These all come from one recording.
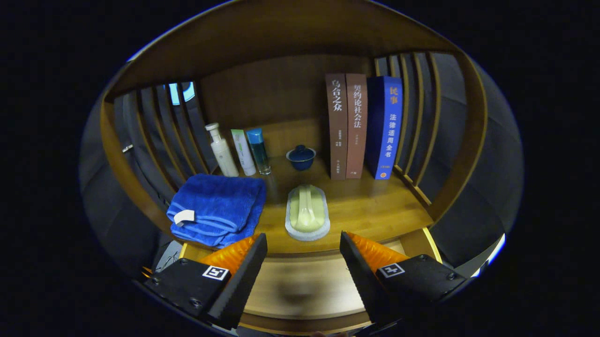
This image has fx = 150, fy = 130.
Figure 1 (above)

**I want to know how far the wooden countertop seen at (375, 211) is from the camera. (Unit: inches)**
approx. 10.0 in

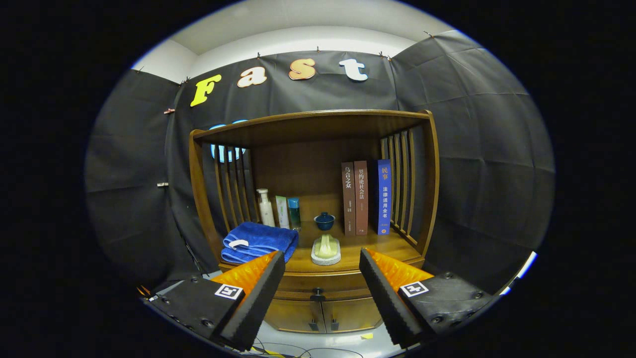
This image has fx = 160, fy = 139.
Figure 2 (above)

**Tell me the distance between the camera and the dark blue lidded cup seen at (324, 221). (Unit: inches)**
approx. 21.0 in

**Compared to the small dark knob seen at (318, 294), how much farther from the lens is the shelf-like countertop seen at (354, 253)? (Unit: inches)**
approx. 3.2 in

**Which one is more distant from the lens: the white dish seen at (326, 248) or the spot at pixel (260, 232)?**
the spot at pixel (260, 232)

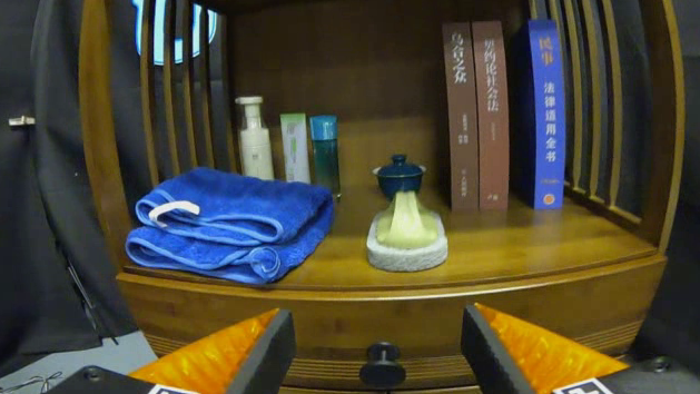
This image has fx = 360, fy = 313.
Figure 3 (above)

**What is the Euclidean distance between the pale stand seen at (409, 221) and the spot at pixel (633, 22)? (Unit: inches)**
approx. 31.5 in

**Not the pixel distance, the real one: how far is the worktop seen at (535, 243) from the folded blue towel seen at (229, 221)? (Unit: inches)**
approx. 11.3 in

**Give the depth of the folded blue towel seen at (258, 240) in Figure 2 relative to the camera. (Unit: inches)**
approx. 14.6 in

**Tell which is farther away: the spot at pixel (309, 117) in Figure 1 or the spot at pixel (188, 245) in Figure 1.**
the spot at pixel (309, 117) in Figure 1

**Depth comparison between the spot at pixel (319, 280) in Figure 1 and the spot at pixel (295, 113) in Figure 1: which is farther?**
the spot at pixel (295, 113) in Figure 1

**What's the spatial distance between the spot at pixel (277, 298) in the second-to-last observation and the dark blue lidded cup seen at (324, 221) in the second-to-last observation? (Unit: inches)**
approx. 12.7 in

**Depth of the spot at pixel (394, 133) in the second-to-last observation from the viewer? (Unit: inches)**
approx. 17.5 in

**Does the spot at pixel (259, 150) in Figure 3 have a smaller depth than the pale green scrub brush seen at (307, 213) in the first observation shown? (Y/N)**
N

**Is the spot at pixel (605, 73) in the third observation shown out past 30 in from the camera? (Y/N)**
N

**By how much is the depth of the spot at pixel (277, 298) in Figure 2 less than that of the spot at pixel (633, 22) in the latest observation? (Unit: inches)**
9.5 in

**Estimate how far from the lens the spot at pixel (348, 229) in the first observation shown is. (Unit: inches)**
approx. 9.1 in

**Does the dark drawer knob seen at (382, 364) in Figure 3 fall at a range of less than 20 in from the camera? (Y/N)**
Y

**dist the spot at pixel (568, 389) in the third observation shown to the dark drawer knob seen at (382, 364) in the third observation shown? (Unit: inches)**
approx. 8.9 in

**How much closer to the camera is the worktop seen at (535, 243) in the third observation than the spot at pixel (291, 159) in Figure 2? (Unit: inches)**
11.6 in

